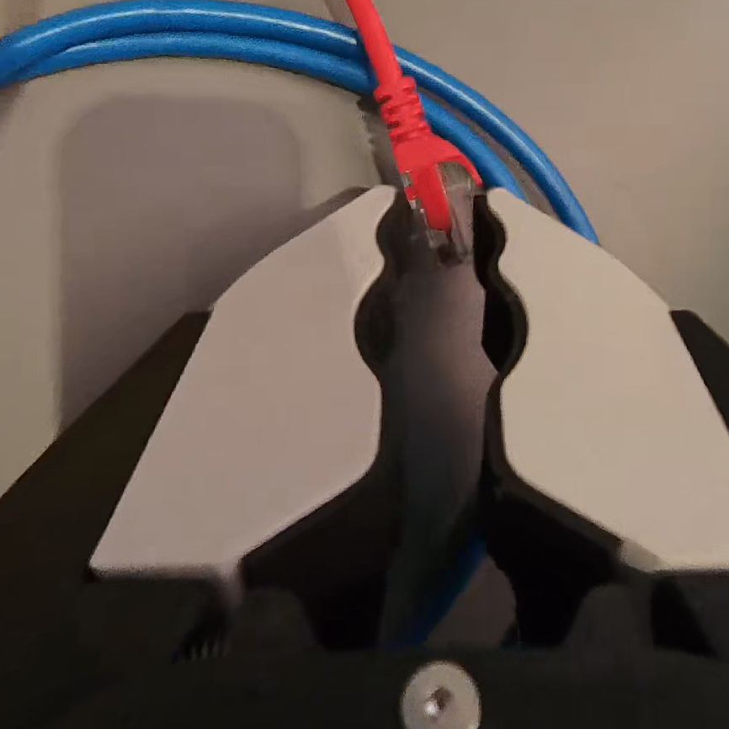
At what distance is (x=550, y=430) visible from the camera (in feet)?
0.26

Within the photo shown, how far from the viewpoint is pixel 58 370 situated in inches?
5.56

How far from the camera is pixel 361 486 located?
75mm

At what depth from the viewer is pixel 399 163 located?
0.438 feet

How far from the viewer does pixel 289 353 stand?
0.09 meters

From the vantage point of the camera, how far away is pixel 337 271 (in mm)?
104

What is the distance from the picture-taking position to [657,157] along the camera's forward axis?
162mm

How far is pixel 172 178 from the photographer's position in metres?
0.14
